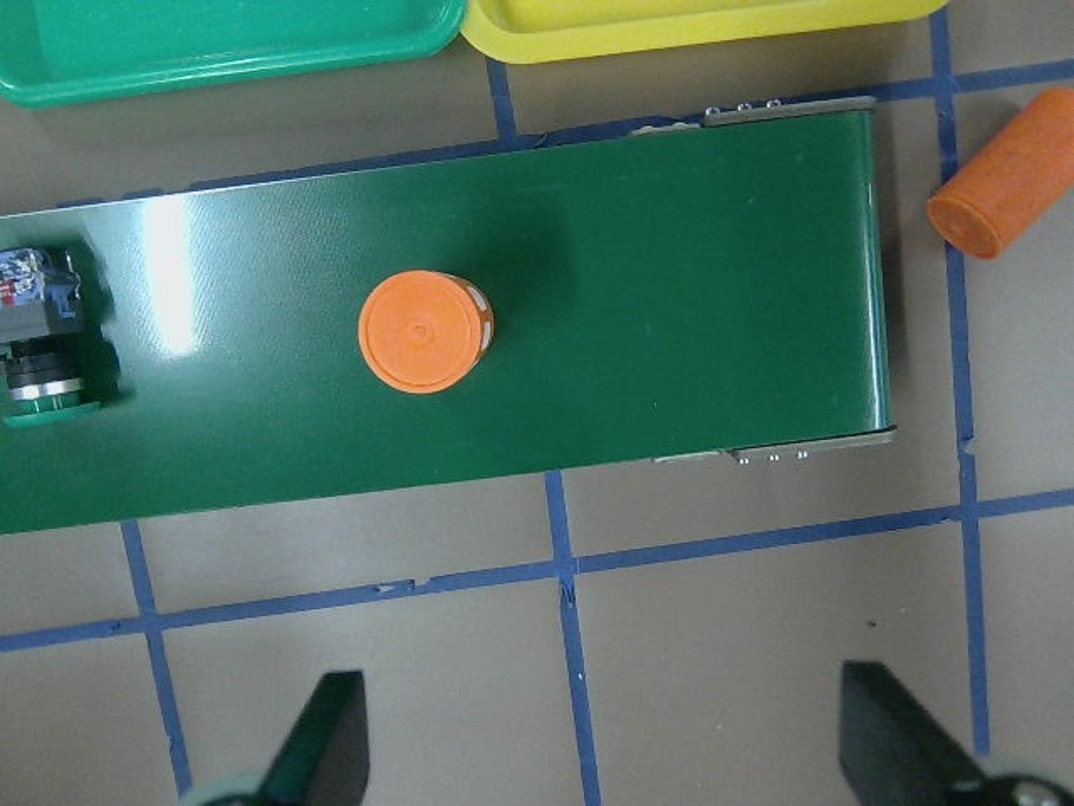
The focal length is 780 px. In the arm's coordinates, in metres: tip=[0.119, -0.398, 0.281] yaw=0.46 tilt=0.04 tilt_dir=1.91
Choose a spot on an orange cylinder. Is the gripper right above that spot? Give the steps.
Orange cylinder: pixel (427, 319)
Where the gripper would land: (560, 466)
Offset right in the image ≈ -0.054 m
Offset up in the image ≈ 0.080 m
Image right, in the arm's axes = (cos(yaw), sin(yaw)) = (cos(0.46), sin(0.46)) = (0.896, 0.444)
Image up, in the arm's axes = (-sin(yaw), cos(yaw)) = (-0.444, 0.896)
Move = offset right × image right + offset up × image up = -0.054 × (0.896, 0.444) + 0.080 × (-0.444, 0.896) = (-0.084, 0.048) m
Target = tip + move = (0.119, -0.398) + (-0.084, 0.048) = (0.035, -0.350) m
Length of the move = √((-0.084)² + 0.048²) = 0.097 m
Lined up (within 0.02 m)? 0.097 ≥ 0.02, so no
